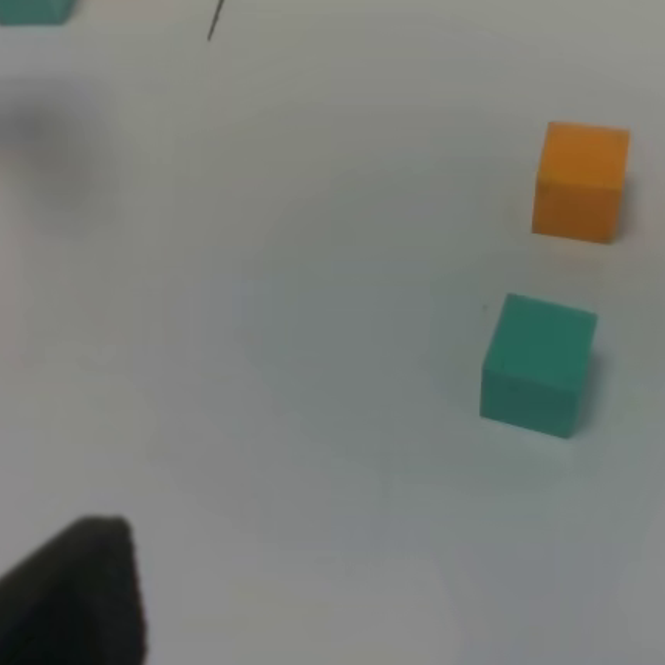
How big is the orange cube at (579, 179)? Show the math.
Real span ≈ 5.5 cm
Opposite edges: (573, 238), (586, 126)
Apparent span = √((586 - 573)² + (238 - 126)²) = 113 px
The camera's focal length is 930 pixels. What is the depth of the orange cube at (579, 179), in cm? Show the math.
Distance from the camera = focal length × real span / apparent span = 930 × 5.5 / 113 = 45.3 cm
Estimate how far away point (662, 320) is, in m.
0.44
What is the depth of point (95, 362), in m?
0.43
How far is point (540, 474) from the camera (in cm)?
38.9
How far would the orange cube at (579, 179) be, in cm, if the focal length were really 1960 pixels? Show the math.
Distance from the camera = focal length × real span / apparent span = 1960 × 5.5 / 113 = 95.4 cm
